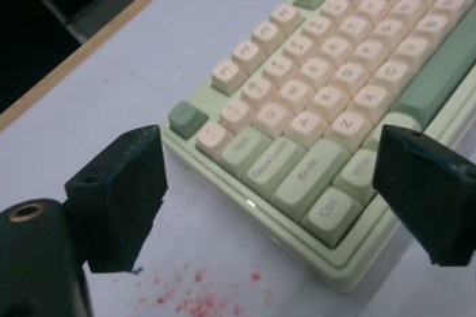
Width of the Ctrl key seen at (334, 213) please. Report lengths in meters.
0.016
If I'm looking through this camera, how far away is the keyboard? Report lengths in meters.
0.160
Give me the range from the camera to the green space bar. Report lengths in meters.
0.136
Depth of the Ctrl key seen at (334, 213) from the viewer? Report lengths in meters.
0.121
